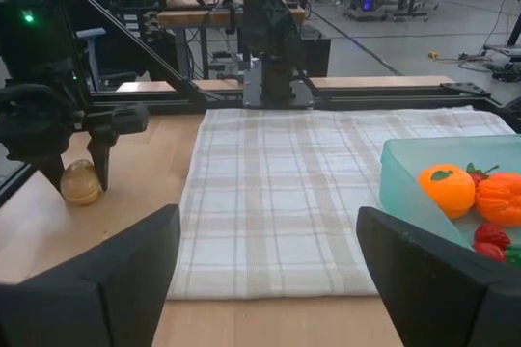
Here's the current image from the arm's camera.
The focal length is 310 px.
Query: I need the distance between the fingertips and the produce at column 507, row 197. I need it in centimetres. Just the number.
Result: 30.4
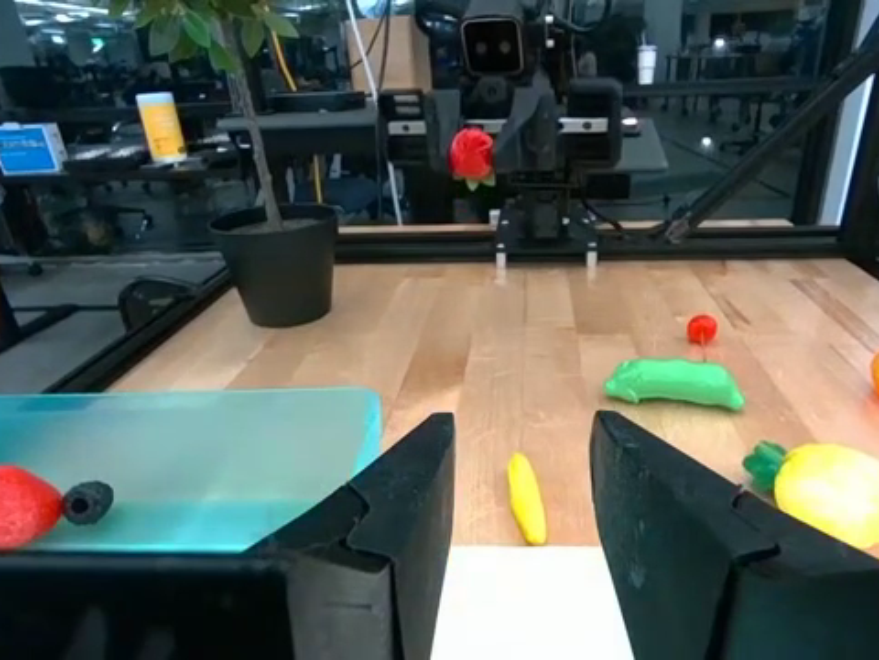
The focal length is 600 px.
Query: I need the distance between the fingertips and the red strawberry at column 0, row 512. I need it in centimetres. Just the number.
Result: 31.2
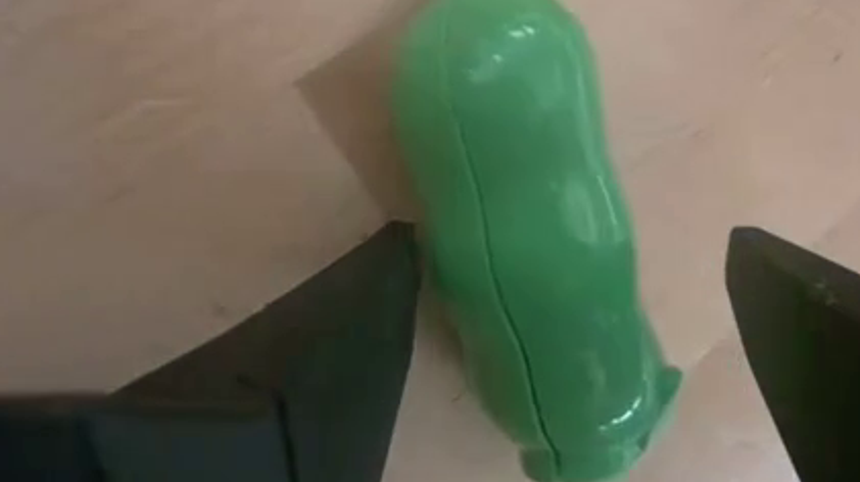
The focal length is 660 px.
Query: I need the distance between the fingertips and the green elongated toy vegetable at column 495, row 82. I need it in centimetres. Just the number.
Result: 3.9
